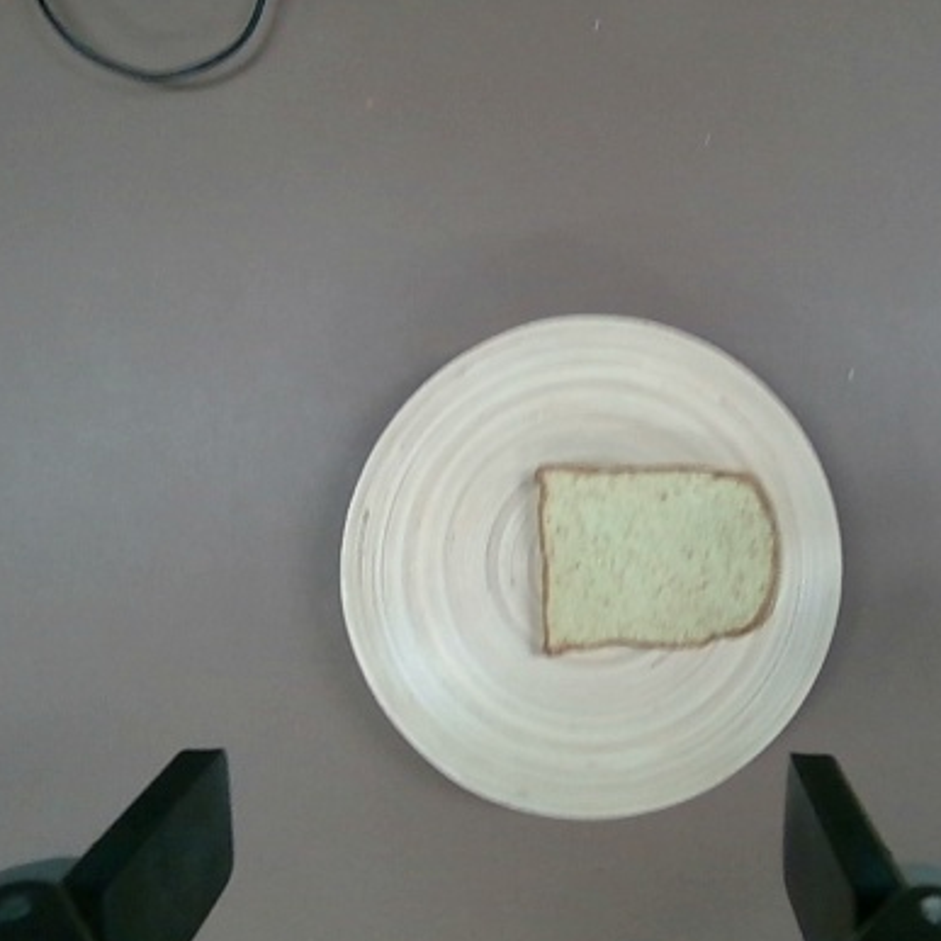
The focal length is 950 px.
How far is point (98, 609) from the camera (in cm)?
59.2
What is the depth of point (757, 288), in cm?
61.6
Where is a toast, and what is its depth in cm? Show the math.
Pixel: (655, 560)
Edge pixels: (541, 560), (777, 550)
Apparent span = sqrt((777 - 541)**2 + (560 - 550)**2) = 236 px
True span ~ 14.4 cm
Distance = focal length * true span / apparent span = 950 * 14.4 / 236 = 58.0 cm
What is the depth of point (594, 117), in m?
0.61
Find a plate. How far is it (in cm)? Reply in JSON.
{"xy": [438, 589], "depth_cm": 58.7}
